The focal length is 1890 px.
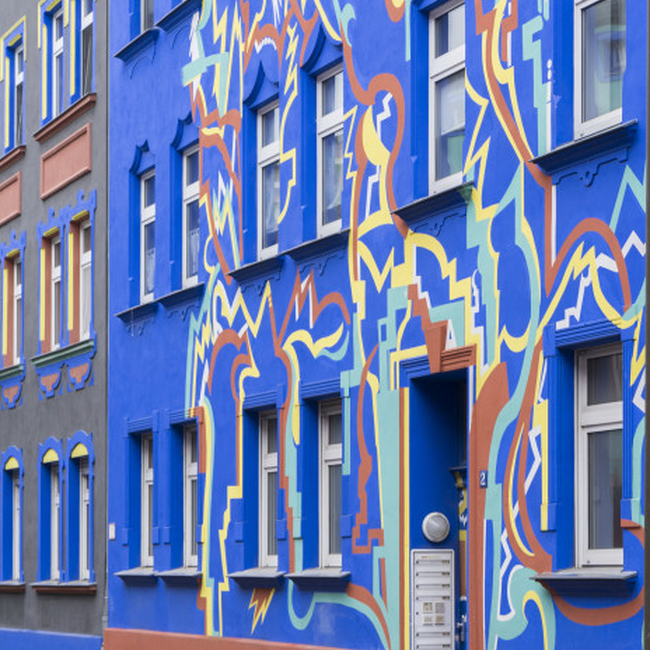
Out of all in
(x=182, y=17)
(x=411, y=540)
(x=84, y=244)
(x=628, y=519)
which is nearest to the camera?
(x=628, y=519)

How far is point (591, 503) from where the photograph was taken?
14232 mm

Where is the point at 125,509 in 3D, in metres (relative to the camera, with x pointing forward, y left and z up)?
(24.13, 2.54, -2.35)

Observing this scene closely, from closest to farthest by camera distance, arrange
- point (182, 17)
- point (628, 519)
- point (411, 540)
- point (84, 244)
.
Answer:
1. point (628, 519)
2. point (411, 540)
3. point (182, 17)
4. point (84, 244)

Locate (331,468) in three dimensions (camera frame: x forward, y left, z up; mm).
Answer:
(18944, -63, -1436)

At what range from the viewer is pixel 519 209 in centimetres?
1509

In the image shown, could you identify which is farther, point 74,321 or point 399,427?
point 74,321

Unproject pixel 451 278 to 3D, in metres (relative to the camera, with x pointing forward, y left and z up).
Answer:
(16.21, -1.08, 0.40)

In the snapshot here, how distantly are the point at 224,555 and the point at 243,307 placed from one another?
9.07 ft

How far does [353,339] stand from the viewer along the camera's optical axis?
18.0 metres

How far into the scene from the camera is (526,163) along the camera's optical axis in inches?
591

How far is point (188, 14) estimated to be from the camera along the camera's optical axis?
887 inches

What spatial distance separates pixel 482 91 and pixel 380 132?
2.07 m

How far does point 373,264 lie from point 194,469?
571cm

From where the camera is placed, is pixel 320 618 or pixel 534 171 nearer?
pixel 534 171

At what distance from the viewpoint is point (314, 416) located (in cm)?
1914

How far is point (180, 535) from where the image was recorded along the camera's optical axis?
74.3 ft

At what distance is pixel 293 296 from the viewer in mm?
19404

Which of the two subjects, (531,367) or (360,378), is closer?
(531,367)

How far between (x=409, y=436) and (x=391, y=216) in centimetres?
204

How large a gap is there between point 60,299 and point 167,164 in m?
5.25

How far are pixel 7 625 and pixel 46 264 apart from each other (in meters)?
5.71

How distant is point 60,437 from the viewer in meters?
27.1
